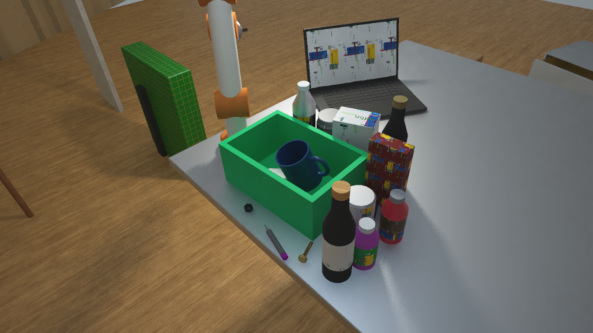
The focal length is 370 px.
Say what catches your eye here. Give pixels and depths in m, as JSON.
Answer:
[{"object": "bottle", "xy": [338, 236], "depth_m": 0.639}, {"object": "bolt", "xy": [304, 256], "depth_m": 0.759}, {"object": "box", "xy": [387, 165], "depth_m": 0.797}]

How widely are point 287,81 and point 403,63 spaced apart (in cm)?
154.9

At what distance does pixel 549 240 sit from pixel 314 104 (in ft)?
2.004

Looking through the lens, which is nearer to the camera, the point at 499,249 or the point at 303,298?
the point at 499,249

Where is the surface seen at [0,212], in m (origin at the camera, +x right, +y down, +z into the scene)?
(-1.526, 0.237, 1.923)

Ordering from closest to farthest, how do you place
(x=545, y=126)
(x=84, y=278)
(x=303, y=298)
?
(x=545, y=126) < (x=303, y=298) < (x=84, y=278)

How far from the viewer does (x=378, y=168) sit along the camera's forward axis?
818 millimetres

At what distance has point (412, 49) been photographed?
155.1 centimetres

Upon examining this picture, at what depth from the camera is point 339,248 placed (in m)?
0.658

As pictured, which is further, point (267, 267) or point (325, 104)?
point (267, 267)

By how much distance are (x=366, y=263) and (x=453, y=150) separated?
1.582ft

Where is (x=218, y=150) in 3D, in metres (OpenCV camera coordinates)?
(-0.225, -0.047, 1.072)

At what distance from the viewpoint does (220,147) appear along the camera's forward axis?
35.38 inches

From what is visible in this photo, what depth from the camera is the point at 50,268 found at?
1.645m

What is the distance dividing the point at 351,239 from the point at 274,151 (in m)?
0.459

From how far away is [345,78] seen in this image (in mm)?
1303

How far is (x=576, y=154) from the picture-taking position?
0.998 metres

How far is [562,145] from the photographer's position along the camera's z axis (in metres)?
1.030
